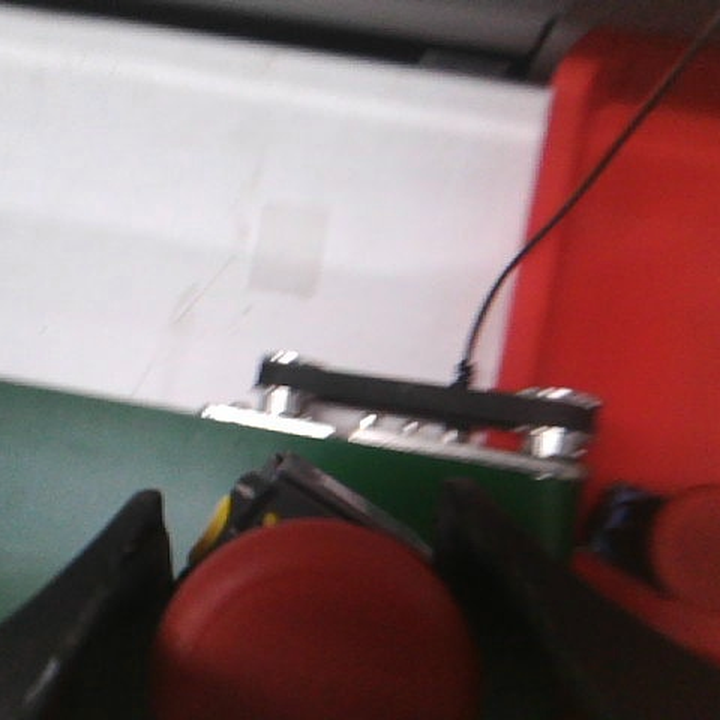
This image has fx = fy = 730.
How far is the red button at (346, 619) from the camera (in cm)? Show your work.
Physical size ≈ 3.6 cm
Endpoints: (164, 619), (461, 619)
Size in pixels = 461 − 164 = 297 px
Depth = focal length × physical size ÷ size in pixels = 730 × 3.6 ÷ 297 = 8.8 cm
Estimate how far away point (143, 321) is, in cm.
31.6
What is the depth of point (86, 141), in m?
0.341
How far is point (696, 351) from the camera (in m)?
0.304
